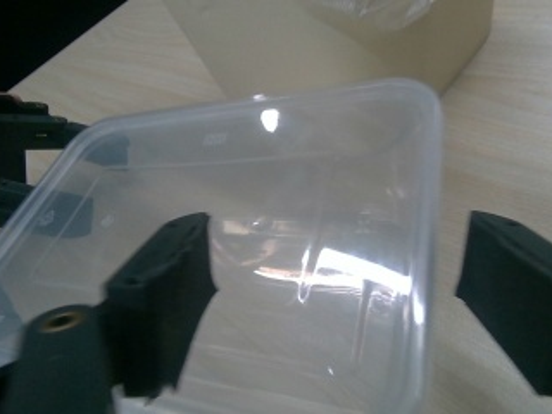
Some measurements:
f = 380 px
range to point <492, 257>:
8.1 cm
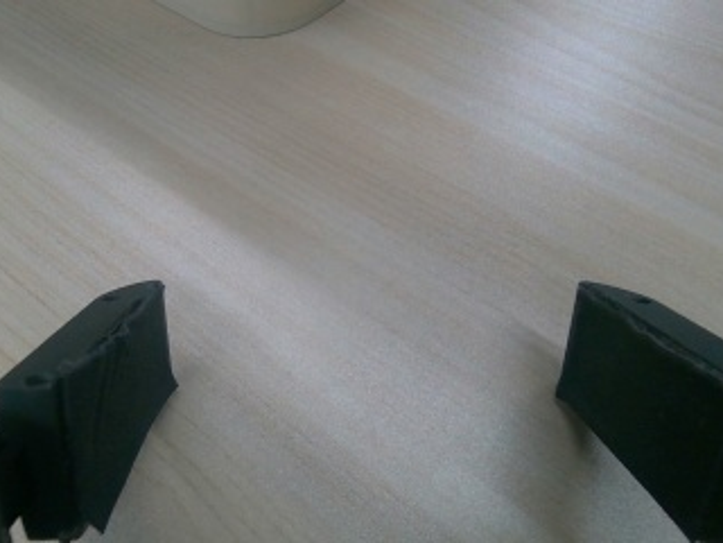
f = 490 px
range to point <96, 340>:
6.5 cm
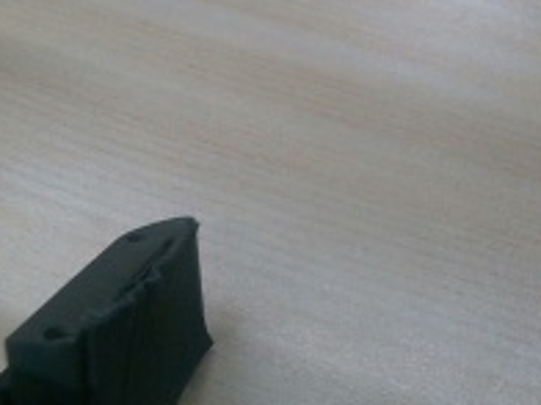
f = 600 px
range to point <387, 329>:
11.0 cm
